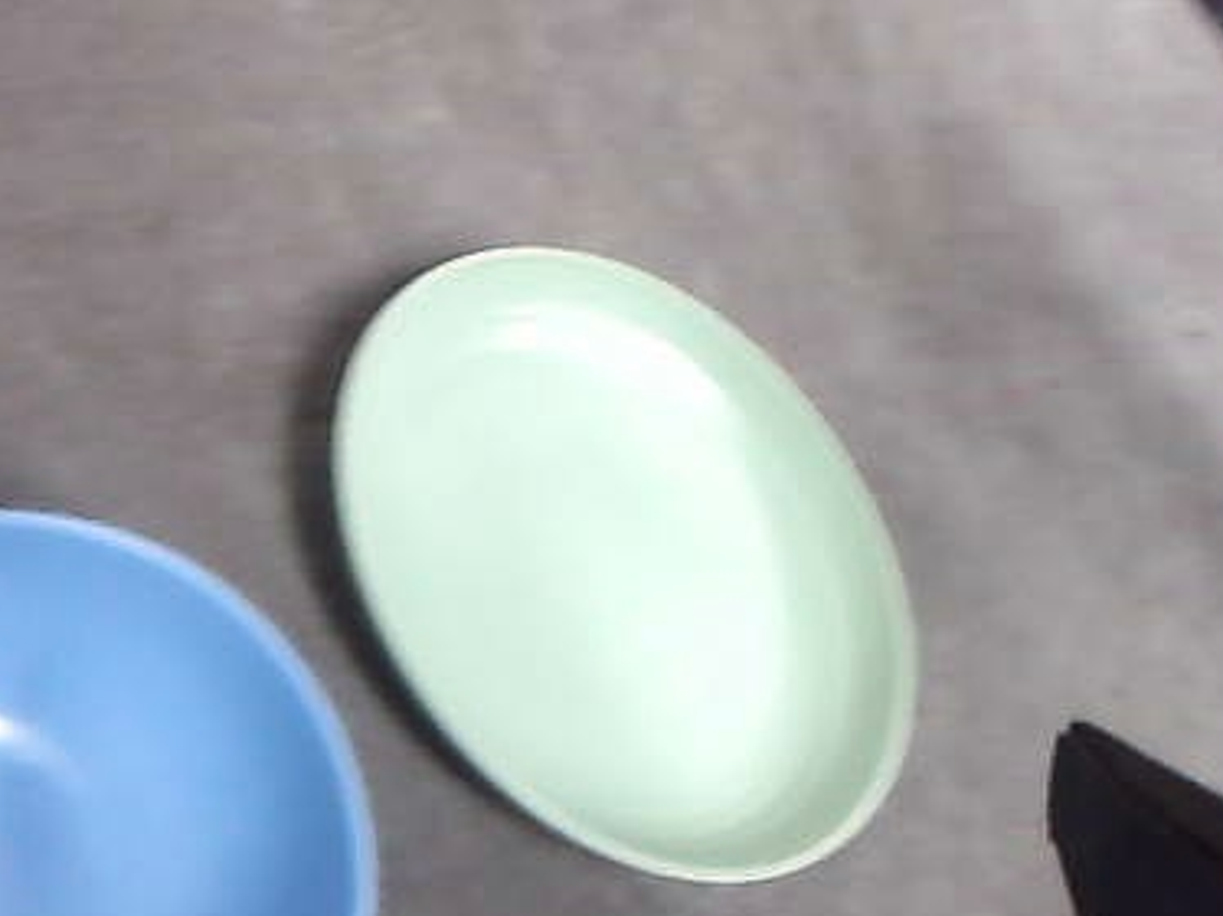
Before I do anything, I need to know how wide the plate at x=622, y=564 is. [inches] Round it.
8 in.
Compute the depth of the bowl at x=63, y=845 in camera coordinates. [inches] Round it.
13 in.
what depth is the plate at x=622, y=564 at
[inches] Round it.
18 in.
